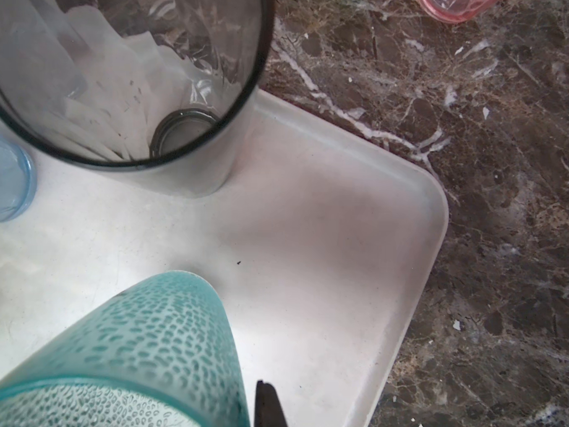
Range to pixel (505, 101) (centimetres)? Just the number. 26.0
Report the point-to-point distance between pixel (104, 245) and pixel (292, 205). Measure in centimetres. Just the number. 14.4
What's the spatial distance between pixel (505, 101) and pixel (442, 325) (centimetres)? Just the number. 17.2
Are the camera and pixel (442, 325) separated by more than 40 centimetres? Nope
